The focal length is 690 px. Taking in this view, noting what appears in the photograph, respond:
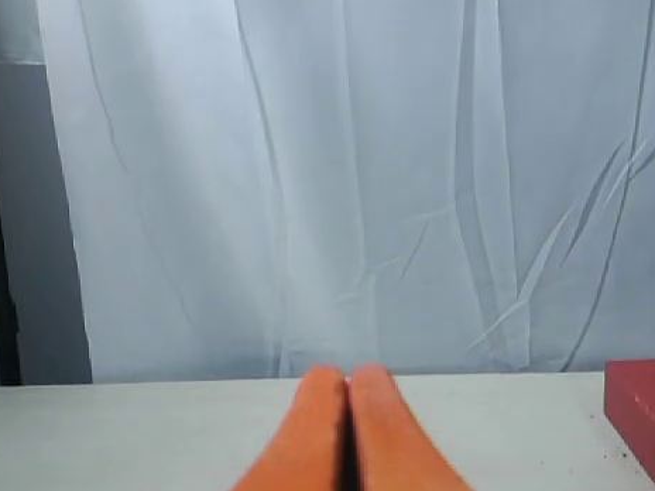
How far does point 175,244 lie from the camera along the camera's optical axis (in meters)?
0.736

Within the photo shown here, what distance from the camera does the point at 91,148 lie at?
71.5cm

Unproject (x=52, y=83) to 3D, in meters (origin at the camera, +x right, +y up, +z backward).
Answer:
(-0.273, 0.161, -0.701)

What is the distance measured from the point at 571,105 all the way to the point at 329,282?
0.978 ft

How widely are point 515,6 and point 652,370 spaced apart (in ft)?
1.139

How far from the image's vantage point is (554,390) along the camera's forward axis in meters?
0.666

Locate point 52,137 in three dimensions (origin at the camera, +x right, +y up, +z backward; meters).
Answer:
(-0.287, 0.113, -0.737)

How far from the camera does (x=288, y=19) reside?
66.4 centimetres

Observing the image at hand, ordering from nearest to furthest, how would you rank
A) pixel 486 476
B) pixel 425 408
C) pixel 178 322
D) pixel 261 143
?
pixel 486 476 → pixel 425 408 → pixel 261 143 → pixel 178 322

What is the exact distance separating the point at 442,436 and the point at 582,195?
280mm

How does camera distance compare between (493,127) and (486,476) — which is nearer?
(486,476)

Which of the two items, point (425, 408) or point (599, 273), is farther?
point (599, 273)

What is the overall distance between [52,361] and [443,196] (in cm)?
47.6

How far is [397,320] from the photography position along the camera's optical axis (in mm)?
738

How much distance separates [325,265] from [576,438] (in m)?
0.292

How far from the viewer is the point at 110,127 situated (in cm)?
70.8

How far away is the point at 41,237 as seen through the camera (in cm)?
76.7

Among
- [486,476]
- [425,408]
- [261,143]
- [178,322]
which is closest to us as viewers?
[486,476]

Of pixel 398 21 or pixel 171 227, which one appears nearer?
pixel 398 21

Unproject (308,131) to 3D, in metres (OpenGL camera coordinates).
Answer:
(-0.019, 0.114, -0.692)

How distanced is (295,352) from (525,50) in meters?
0.388

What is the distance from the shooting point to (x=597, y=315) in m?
0.720

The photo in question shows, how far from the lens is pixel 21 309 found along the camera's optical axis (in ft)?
2.583
